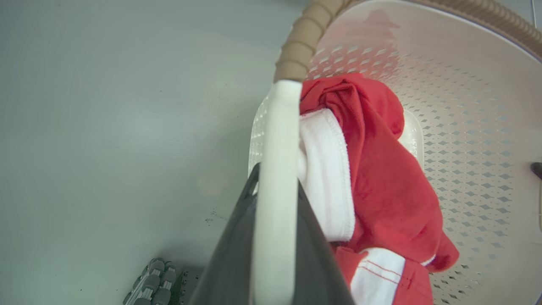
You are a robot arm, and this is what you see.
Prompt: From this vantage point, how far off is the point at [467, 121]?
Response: 7.9 inches.

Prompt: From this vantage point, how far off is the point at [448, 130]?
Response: 8.6 inches.

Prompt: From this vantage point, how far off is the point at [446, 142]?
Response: 8.8 inches.

